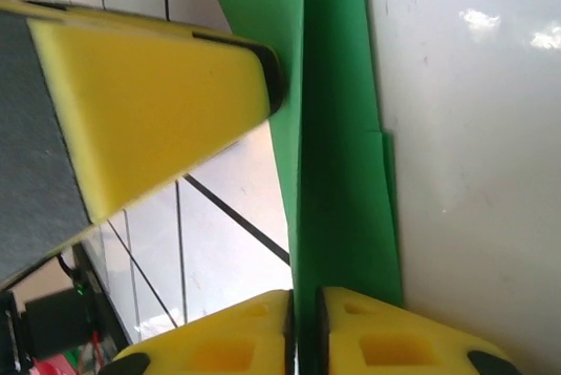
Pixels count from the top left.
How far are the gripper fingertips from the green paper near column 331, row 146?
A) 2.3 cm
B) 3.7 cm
B) 3.7 cm
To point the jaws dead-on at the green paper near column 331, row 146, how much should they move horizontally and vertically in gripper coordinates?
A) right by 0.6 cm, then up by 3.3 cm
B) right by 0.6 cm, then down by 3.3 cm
A) right by 0.6 cm, then up by 3.3 cm
